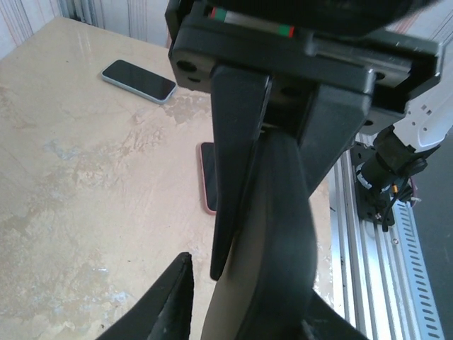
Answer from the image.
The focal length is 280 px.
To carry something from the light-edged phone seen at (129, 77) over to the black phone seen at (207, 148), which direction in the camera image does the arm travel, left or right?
right
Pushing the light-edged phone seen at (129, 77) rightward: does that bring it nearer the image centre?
yes
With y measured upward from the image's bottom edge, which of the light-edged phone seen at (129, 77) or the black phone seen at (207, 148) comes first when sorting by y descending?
the light-edged phone
